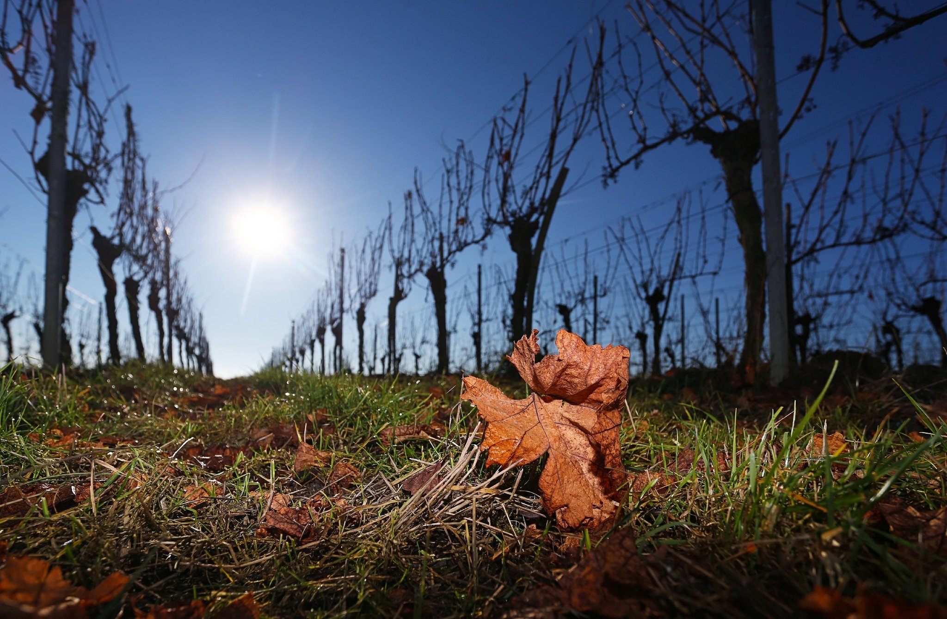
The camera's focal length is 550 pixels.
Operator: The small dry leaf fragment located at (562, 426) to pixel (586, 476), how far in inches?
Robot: 1.1in
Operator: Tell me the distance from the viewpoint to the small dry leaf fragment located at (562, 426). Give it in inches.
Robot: 11.5in
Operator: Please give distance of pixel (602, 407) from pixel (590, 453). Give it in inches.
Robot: 1.0in
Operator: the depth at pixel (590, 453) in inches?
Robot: 11.1in
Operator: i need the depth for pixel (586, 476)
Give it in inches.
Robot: 11.0in
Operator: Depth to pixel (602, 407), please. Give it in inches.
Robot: 11.4in
